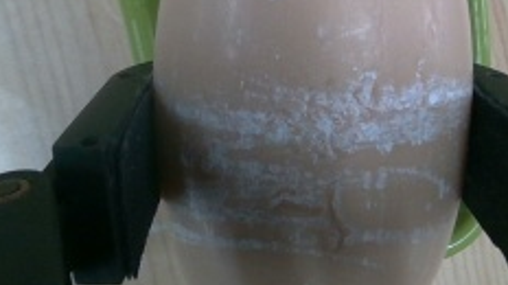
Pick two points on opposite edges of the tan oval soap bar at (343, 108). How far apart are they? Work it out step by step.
Physical size ≈ 5.1 cm
Opposite edges: (156, 108), (467, 108)
Size in pixels = 467 - 156 = 311 px
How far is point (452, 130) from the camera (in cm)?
7.8
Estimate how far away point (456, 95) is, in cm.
7.7
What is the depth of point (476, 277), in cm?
17.9
